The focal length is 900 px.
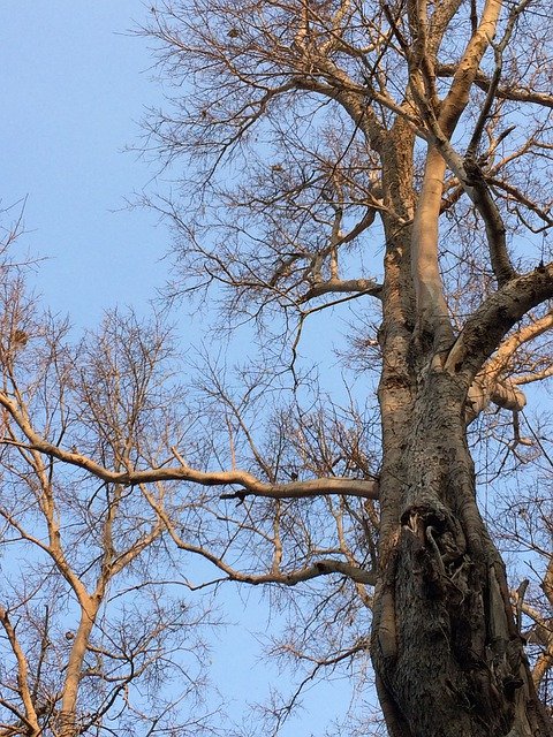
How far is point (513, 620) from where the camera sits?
3.48 meters

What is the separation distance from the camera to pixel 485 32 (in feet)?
19.7

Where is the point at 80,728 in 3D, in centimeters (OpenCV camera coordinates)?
(-138, 252, 634)

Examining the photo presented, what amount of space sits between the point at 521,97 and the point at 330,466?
3169mm

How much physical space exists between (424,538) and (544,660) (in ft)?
9.83

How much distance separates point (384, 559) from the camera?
4266 mm

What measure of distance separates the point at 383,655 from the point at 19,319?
18.6 ft

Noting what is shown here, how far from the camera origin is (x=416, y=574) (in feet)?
11.8

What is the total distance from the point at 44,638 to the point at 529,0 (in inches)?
198

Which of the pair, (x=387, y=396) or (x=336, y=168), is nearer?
(x=387, y=396)

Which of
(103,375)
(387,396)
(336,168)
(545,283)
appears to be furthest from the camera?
(103,375)

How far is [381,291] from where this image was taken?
6668 millimetres

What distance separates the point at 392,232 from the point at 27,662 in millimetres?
4673

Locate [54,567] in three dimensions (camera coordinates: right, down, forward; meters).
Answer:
(-2.13, 1.90, 8.67)

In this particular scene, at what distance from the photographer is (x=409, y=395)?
17.7 feet

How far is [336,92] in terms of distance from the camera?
635cm

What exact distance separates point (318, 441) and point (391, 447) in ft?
5.06

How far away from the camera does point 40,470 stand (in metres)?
8.82

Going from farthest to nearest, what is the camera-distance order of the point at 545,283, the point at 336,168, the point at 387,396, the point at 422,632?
1. the point at 336,168
2. the point at 387,396
3. the point at 545,283
4. the point at 422,632

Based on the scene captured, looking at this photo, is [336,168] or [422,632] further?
[336,168]

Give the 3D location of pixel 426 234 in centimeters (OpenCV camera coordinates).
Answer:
(93, -83, 557)

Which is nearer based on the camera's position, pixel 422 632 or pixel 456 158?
pixel 422 632

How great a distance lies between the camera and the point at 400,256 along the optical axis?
672cm
